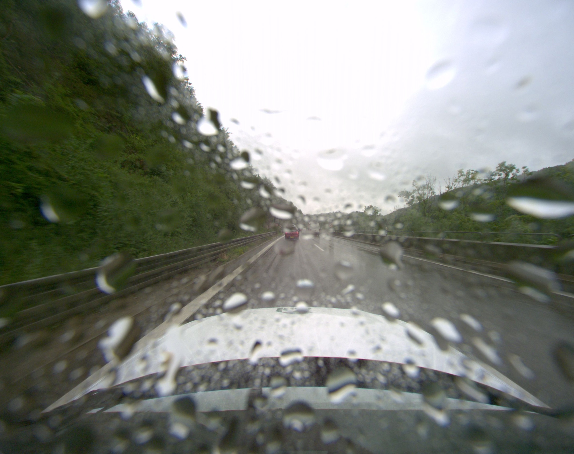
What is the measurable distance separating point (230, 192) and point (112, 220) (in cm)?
1692

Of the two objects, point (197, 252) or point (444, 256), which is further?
point (444, 256)

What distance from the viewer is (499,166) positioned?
68.8 ft

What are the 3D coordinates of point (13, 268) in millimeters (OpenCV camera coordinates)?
(-5156, 777, 3994)

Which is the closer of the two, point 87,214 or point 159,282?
point 159,282

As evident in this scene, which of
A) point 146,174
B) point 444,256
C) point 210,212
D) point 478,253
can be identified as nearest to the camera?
point 478,253

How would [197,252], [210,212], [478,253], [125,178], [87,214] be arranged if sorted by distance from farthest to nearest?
1. [210,212]
2. [478,253]
3. [125,178]
4. [197,252]
5. [87,214]

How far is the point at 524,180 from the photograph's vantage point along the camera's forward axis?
19.9m

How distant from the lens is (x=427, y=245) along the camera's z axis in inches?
470

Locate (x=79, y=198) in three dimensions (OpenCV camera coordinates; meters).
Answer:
(-6.04, -0.78, 6.13)

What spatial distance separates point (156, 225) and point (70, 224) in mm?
2799

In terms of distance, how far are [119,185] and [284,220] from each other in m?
39.4

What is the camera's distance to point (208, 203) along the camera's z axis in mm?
14599

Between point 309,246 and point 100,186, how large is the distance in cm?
1376

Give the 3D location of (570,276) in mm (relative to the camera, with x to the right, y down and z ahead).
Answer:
(7479, 1353, 5752)

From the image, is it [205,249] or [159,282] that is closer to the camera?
[159,282]

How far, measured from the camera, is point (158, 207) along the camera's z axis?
9.15 meters

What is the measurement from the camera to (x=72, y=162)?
226 inches

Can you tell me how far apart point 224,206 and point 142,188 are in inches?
236

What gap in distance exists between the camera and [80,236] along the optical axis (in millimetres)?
5586

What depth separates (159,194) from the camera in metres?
9.98

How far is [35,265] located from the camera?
174 inches

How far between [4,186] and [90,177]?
5.96 feet
